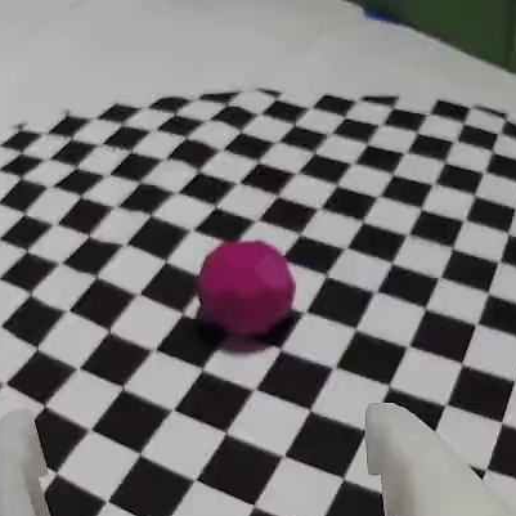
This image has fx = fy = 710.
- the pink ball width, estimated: 32 millimetres.
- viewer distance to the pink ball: 228 millimetres.
